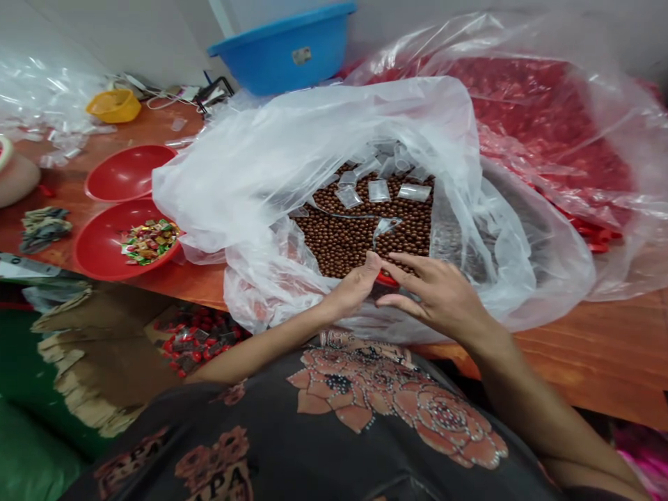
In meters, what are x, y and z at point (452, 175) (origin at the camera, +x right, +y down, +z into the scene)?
(0.179, -0.151, 0.348)

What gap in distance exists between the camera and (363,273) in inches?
10.56

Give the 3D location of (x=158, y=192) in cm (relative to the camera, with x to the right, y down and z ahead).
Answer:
(-26.7, -11.6, 31.0)

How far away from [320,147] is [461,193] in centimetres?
23.3

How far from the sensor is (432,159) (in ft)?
1.267

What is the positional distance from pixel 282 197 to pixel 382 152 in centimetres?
26.5

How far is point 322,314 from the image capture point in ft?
0.884

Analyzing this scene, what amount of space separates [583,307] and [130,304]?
1192 millimetres

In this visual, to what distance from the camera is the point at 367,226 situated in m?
0.439

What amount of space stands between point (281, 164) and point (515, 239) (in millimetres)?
357

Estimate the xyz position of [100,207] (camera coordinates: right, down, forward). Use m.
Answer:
(-0.665, -0.162, 0.572)

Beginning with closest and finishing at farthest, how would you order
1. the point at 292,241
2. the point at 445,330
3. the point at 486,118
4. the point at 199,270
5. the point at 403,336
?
1. the point at 445,330
2. the point at 403,336
3. the point at 292,241
4. the point at 199,270
5. the point at 486,118

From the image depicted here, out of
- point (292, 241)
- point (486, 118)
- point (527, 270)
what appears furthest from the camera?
point (486, 118)

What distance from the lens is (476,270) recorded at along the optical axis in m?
0.344

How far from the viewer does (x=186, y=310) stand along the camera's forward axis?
0.812 m

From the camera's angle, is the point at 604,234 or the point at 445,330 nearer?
the point at 445,330

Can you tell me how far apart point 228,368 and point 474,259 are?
0.395 m

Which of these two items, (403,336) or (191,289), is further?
(191,289)

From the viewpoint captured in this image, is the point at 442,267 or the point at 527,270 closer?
the point at 442,267

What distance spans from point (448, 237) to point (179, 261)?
0.563 metres

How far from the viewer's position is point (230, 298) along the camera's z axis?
13.38 inches

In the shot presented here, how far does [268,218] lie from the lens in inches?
13.76

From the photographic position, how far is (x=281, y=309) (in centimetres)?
37.5
